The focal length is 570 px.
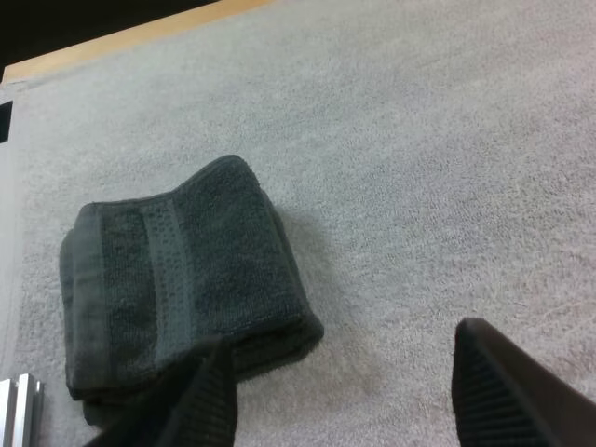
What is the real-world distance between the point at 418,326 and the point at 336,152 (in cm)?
17.2

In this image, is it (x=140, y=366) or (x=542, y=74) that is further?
(x=542, y=74)

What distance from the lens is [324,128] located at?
478 millimetres

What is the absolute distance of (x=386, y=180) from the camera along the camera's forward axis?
16.78 inches

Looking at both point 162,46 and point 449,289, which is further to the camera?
point 162,46

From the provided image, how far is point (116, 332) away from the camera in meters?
0.318

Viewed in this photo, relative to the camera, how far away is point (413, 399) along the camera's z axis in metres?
0.314

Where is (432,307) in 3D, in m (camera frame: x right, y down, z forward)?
(0.077, 0.046, 0.349)

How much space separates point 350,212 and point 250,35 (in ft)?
0.924

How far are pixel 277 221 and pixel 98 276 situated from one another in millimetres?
120

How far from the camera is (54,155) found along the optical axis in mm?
514

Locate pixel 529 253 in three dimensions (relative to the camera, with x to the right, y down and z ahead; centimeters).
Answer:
(14.2, 1.4, 36.3)

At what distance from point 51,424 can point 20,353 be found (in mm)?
63

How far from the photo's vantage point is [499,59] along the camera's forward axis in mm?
501

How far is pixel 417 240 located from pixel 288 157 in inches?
5.34

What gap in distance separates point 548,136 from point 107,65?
0.441 meters

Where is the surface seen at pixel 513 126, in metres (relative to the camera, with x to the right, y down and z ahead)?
(0.160, -0.082, 0.443)

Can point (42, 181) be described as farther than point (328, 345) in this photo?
Yes

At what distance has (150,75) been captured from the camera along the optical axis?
0.575m

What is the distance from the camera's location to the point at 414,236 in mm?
387

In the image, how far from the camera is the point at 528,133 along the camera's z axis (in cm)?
43.5
